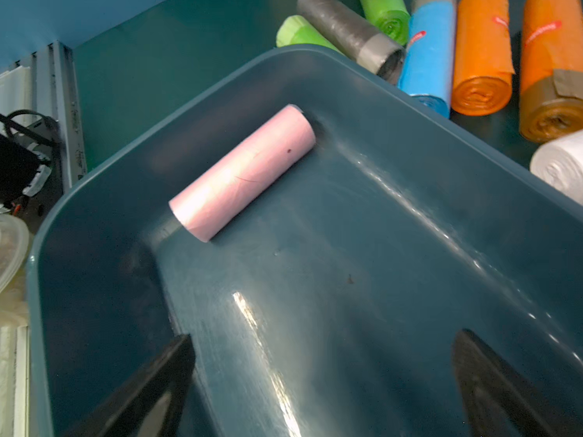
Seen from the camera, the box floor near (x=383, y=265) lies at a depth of 19 cm.
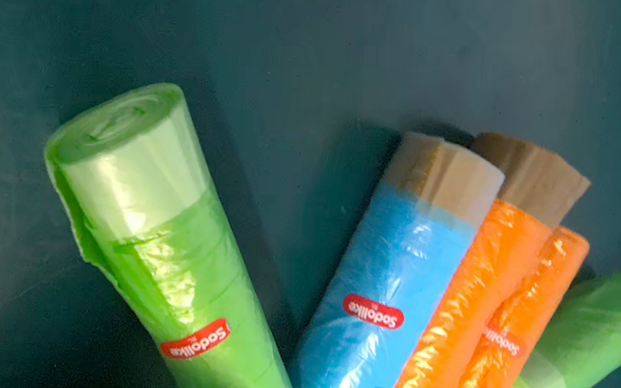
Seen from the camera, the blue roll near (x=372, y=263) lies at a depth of 20 cm.
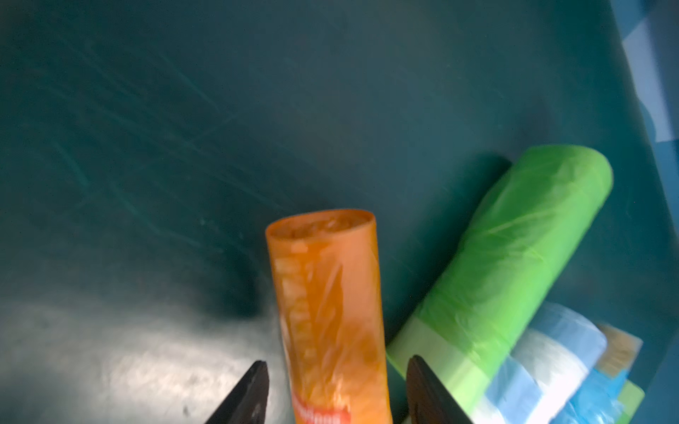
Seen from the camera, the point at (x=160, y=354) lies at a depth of 10 cm.
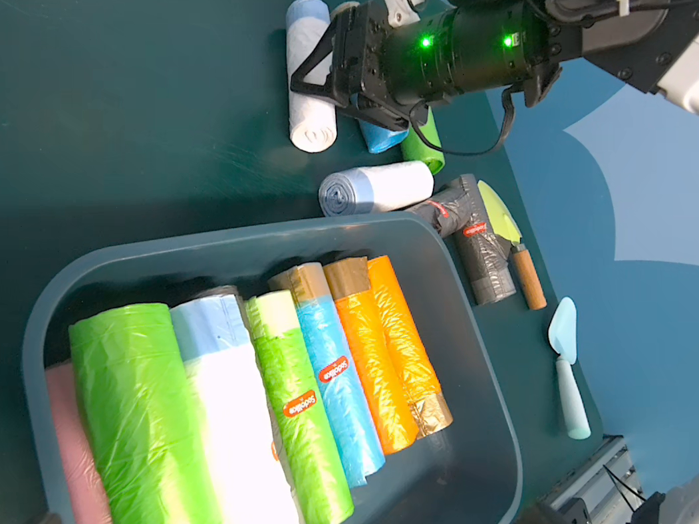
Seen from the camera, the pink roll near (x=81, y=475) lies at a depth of 19 cm.
